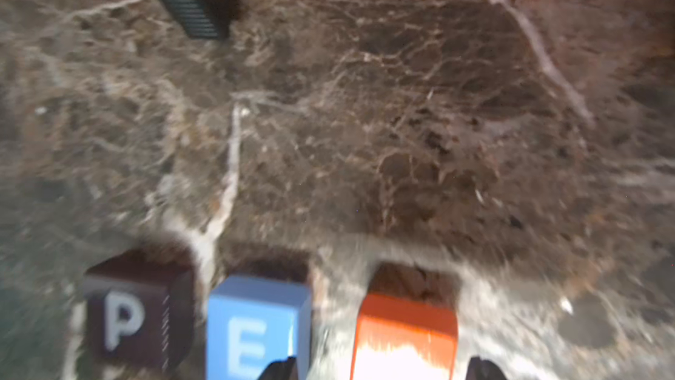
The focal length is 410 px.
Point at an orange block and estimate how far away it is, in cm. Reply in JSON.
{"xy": [406, 332], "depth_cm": 11.7}
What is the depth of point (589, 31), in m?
0.114
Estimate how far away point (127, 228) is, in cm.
14.6
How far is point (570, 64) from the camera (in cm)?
11.5
